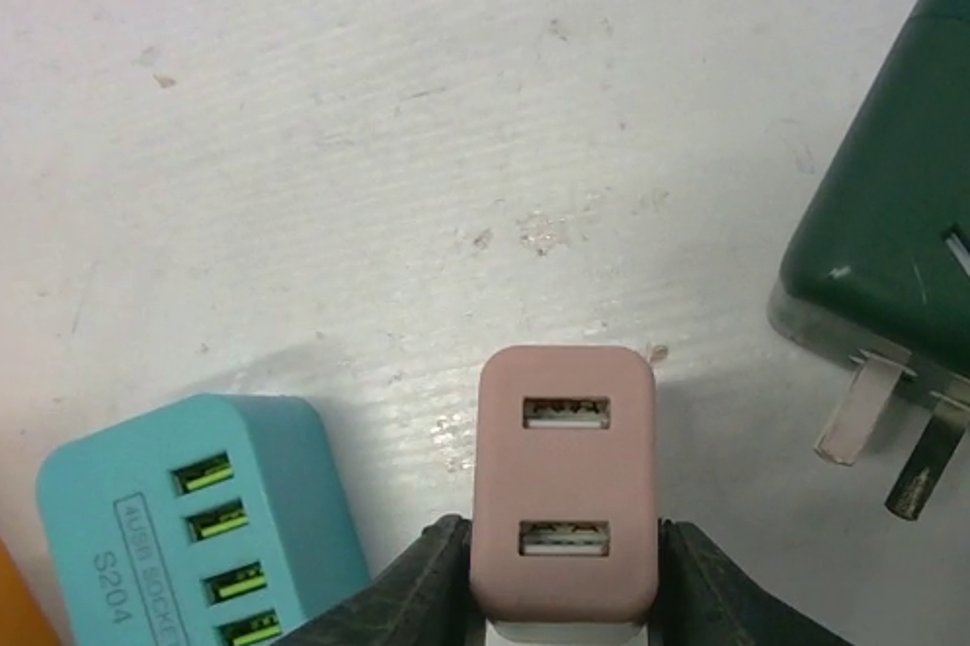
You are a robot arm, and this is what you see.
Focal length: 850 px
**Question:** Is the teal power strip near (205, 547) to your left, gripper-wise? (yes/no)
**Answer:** Yes

